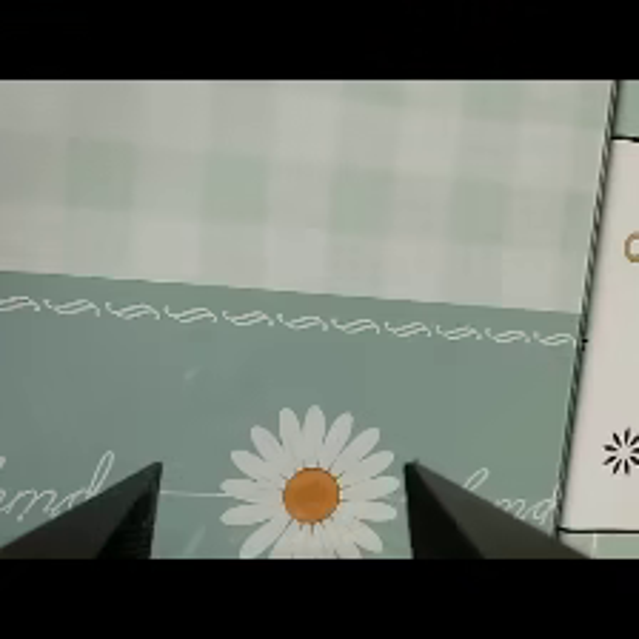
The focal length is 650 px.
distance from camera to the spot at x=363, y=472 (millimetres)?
That's 439 millimetres.
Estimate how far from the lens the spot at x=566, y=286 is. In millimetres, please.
Maybe 447 millimetres.
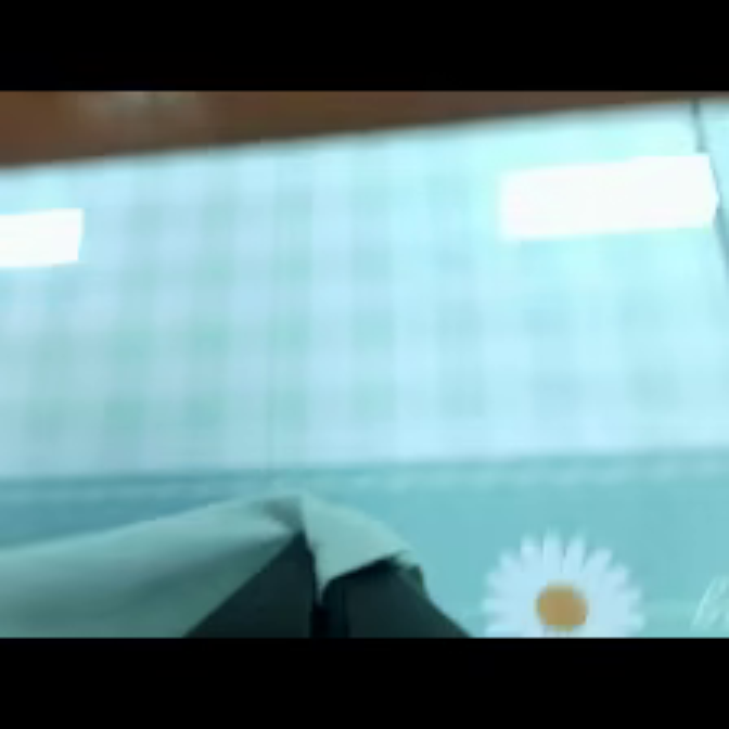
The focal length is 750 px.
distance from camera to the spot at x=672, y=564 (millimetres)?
That's 560 millimetres.
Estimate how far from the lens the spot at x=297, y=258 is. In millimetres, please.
Maybe 722 millimetres.
